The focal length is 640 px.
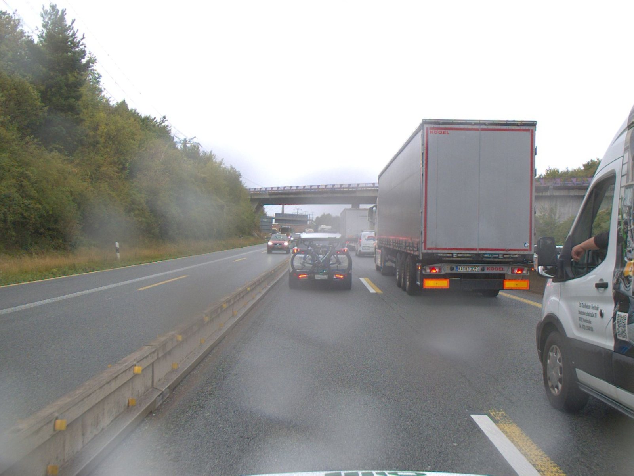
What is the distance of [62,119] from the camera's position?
3899cm

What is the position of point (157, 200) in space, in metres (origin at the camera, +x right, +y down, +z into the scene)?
(-11.85, -2.63, 48.20)

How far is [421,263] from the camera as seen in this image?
1399cm

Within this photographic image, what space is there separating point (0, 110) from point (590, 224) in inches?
1136

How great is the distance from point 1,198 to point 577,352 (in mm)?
22949

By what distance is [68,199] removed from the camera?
93.2 feet

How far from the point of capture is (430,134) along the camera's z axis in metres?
13.9

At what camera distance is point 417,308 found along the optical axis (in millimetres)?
13891

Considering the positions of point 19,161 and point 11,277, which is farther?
point 19,161

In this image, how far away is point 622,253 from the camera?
15.1 ft

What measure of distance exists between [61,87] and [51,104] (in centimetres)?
120

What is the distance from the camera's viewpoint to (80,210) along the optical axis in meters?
34.2

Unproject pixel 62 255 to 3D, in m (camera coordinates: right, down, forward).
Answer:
(-10.90, 0.71, 27.82)

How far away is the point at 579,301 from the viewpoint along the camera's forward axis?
5333 mm

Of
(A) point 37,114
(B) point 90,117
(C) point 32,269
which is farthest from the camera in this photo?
(B) point 90,117

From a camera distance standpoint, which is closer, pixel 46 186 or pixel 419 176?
pixel 419 176

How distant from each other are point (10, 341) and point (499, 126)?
10257 millimetres

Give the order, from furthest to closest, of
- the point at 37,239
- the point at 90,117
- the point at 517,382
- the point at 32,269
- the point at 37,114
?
the point at 90,117 → the point at 37,114 → the point at 37,239 → the point at 32,269 → the point at 517,382

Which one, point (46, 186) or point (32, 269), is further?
point (46, 186)

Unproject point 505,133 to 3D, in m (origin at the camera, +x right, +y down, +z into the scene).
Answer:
(4.13, -2.18, 13.90)

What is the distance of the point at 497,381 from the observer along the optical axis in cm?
678

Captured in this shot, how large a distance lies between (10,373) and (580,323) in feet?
19.4

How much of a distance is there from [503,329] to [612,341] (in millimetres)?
6011
